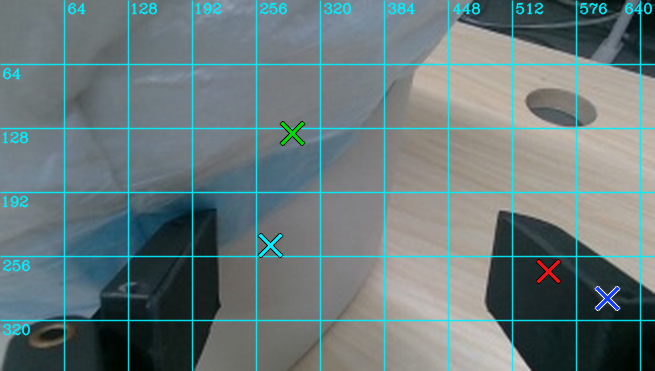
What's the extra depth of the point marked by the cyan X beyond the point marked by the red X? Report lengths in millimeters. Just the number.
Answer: 48
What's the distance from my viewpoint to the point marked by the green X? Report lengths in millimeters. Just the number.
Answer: 96
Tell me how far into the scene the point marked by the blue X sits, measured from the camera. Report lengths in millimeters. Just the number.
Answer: 69
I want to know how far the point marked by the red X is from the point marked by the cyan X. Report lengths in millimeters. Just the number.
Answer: 74
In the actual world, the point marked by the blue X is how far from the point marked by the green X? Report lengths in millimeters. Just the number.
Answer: 63
